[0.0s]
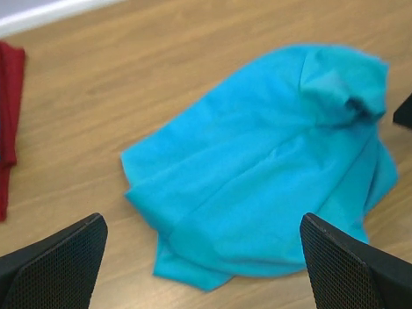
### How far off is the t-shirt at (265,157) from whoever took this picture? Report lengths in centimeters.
34.3 centimetres

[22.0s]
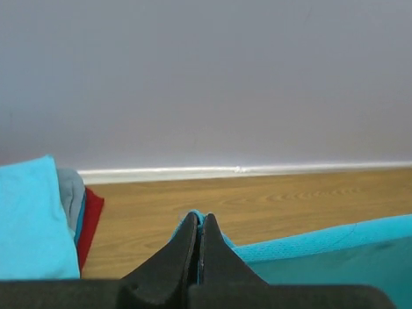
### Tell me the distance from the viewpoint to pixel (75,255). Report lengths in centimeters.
44.5 centimetres

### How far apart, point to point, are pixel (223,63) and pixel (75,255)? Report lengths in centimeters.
36.0 centimetres

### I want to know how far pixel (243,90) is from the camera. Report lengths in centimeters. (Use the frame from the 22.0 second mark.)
60.6 centimetres

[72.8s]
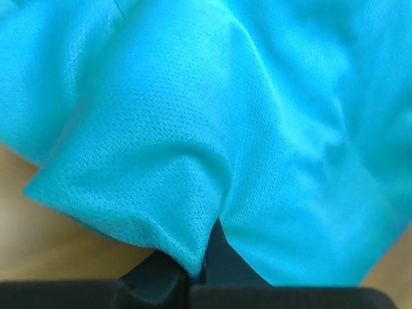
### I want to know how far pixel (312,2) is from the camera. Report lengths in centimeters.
17.4 centimetres

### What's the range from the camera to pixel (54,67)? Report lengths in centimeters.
13.7 centimetres

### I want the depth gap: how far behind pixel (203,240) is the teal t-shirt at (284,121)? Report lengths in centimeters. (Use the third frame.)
5.9 centimetres

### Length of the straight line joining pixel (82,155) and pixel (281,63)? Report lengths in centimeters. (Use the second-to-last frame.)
38.5 centimetres

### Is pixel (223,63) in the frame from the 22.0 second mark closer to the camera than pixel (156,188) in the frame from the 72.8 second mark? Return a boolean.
false

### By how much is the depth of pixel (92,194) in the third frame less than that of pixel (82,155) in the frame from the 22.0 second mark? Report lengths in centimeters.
53.1 centimetres

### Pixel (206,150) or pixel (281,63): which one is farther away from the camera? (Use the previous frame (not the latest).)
pixel (206,150)

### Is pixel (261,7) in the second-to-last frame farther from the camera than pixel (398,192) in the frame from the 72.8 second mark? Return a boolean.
true

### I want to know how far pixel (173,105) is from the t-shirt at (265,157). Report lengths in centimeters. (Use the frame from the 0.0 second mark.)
15.2 centimetres

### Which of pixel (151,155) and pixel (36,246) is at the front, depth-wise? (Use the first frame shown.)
pixel (36,246)

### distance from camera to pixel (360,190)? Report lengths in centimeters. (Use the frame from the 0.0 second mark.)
33.9 centimetres

